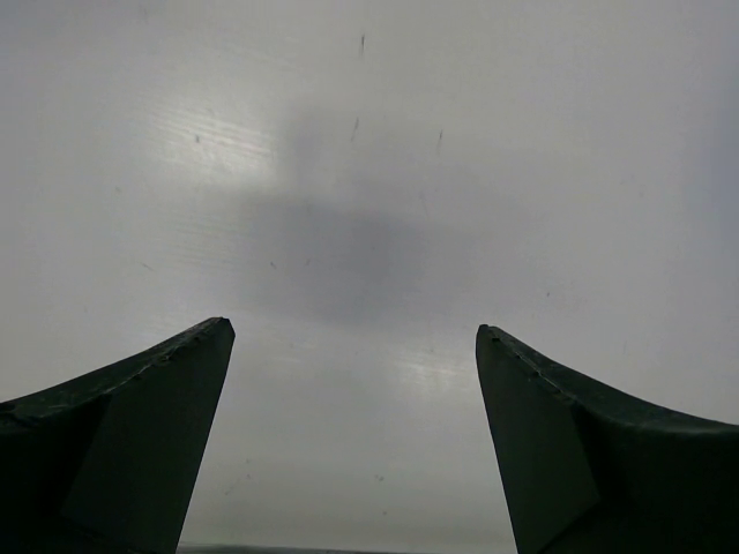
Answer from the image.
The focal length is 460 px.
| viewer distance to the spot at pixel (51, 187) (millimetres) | 305 |
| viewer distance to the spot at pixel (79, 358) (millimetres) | 338 |
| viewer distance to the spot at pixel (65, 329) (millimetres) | 331 |
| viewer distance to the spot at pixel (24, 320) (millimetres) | 325 |
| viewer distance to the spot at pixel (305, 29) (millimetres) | 304 |
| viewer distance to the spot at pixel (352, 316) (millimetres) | 365 |
